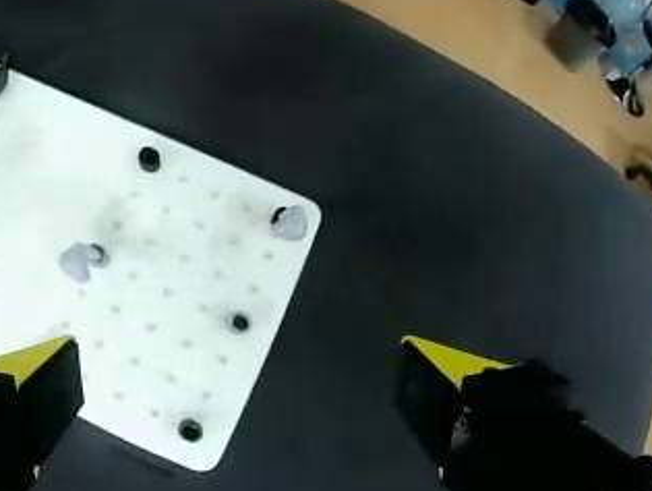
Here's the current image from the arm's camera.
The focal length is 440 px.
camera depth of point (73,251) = 175mm.
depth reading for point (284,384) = 225mm.
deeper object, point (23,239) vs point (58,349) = Point (23,239).
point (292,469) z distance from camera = 215mm.
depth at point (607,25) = 1408mm.
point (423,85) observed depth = 309mm.
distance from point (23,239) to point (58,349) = 147mm.
